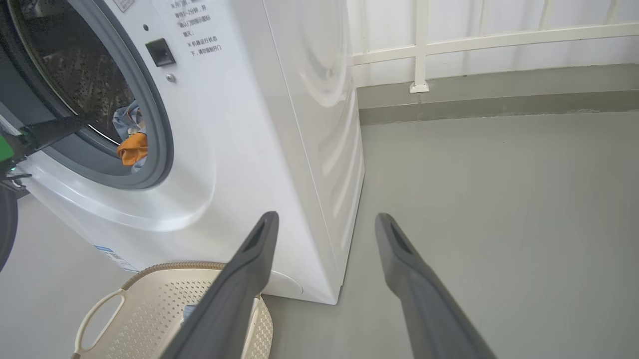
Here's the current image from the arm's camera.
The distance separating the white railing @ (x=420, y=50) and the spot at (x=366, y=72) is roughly 8 inches.
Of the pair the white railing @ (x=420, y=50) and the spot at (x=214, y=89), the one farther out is the white railing @ (x=420, y=50).
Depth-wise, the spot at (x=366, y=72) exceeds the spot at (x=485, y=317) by 22 inches.
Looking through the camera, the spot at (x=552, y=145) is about 24 inches away.
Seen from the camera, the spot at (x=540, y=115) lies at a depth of 28 inches.
